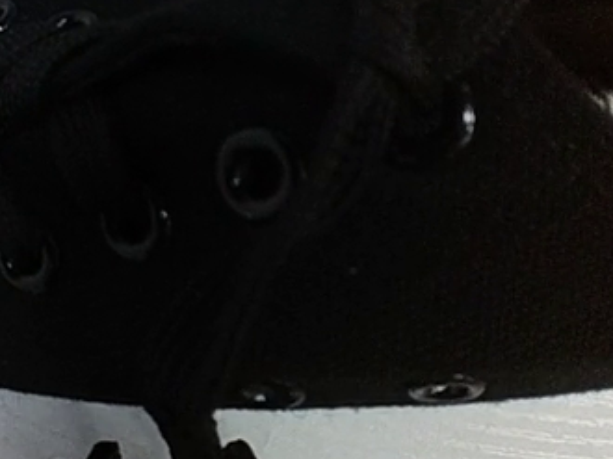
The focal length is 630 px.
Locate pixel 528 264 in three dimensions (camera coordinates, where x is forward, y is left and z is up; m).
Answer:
(0.055, -0.020, -0.004)

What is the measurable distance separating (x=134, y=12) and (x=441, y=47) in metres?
0.047

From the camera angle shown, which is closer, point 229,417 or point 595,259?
point 595,259

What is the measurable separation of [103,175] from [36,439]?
0.077 meters

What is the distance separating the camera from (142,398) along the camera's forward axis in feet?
0.254

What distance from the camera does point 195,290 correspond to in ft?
0.221

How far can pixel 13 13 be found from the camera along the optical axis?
0.082 meters

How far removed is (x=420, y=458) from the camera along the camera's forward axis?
109mm

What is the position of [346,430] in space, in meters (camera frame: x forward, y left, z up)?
(0.110, -0.008, -0.036)

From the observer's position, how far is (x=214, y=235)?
2.57 inches

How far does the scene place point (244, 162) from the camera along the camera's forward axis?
6.2 cm

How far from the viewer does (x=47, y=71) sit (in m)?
0.067

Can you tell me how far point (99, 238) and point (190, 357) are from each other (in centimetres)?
1.7

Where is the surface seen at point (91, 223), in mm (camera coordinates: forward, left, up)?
(69, 24, 0)

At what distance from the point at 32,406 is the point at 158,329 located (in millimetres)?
65

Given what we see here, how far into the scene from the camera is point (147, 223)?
0.218ft

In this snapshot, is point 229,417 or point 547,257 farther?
point 229,417

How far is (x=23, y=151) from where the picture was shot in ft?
0.228

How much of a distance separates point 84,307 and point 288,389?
2.6cm

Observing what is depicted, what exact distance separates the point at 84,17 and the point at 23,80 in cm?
1.7

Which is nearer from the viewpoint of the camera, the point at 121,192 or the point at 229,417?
the point at 121,192
